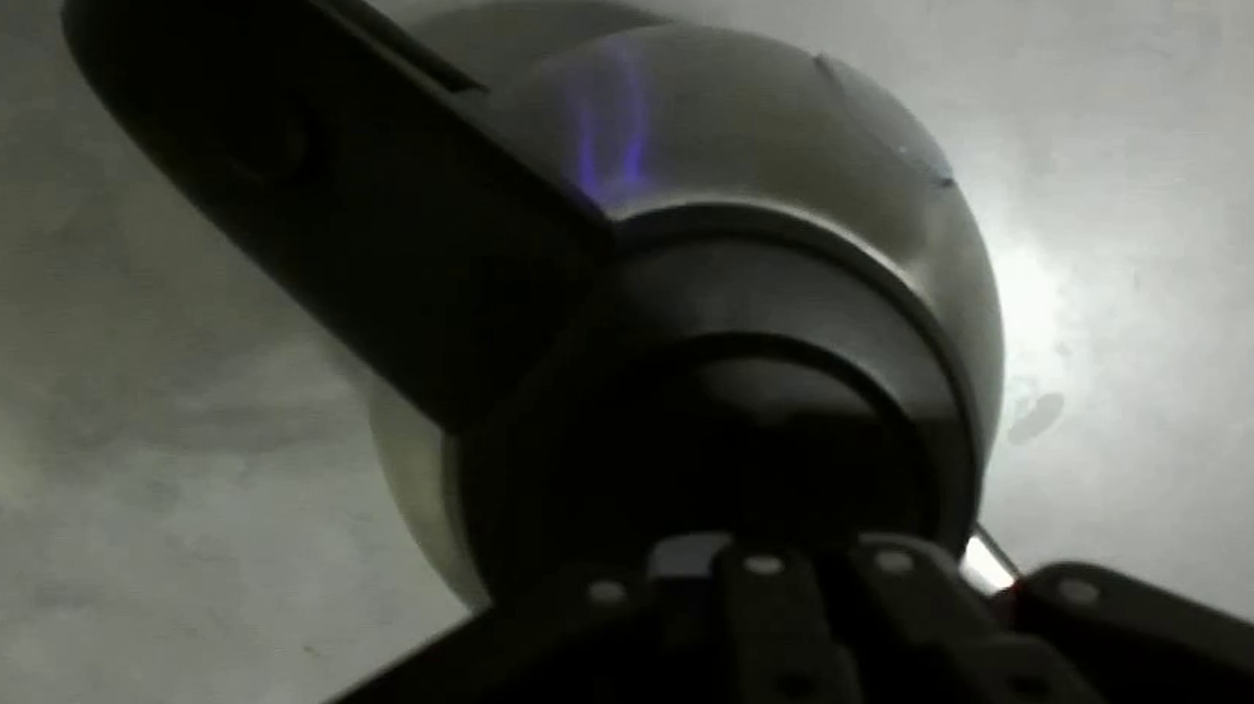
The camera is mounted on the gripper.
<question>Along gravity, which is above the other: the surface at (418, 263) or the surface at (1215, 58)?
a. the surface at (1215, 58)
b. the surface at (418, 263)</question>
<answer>b</answer>
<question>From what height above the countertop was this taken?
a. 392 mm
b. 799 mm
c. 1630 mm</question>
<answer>a</answer>
